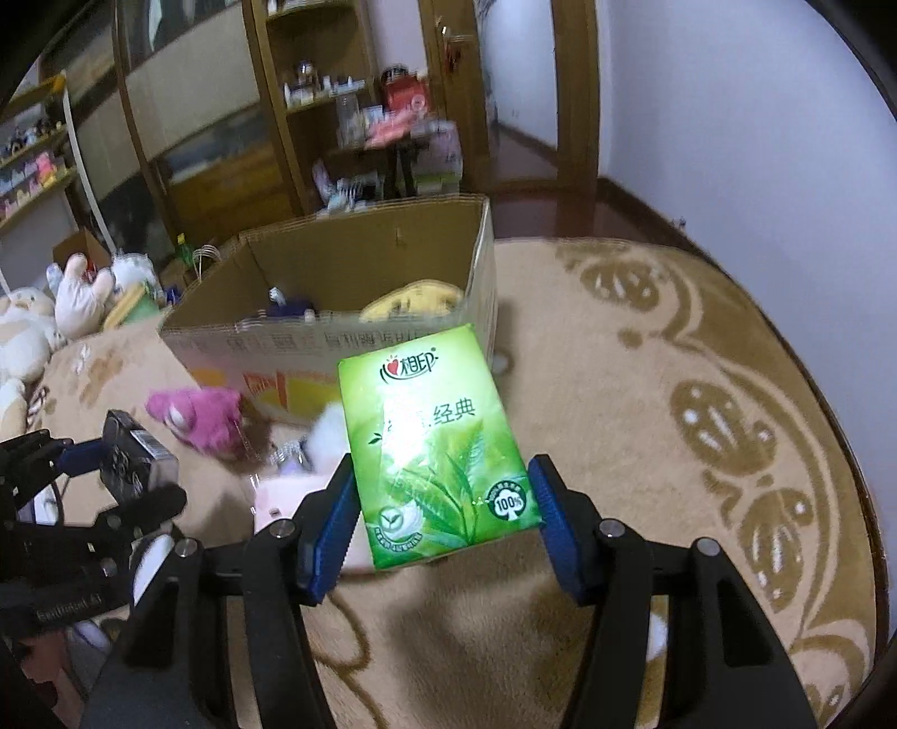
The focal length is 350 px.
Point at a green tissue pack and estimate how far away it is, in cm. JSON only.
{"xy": [438, 449], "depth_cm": 10.2}
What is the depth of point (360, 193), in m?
1.223
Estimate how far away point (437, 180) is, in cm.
134.6
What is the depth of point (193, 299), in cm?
23.5
